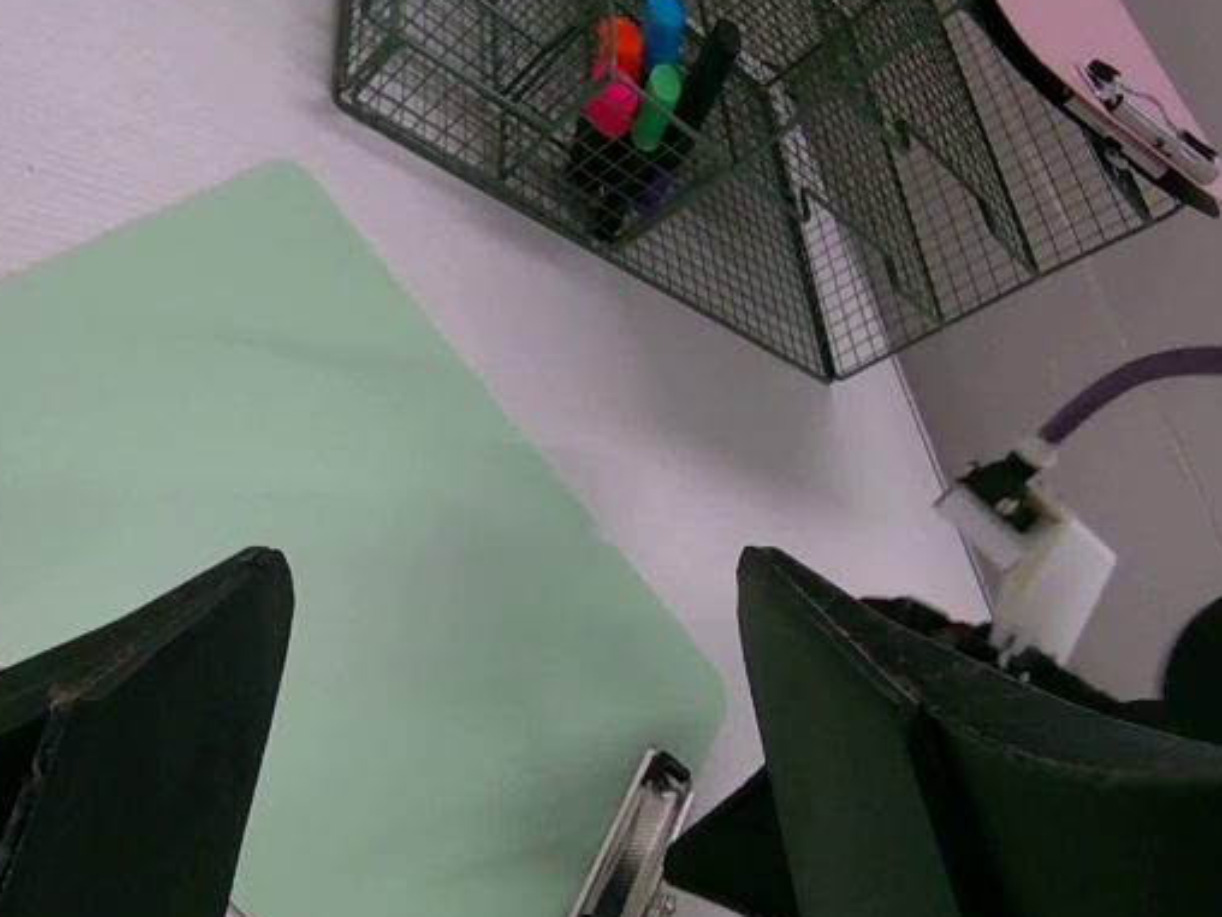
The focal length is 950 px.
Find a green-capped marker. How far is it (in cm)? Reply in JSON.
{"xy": [650, 123], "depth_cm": 43.9}
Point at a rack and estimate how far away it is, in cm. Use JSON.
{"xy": [951, 167], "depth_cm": 51.7}
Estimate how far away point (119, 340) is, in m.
0.295
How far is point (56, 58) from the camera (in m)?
0.320
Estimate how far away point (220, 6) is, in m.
0.387
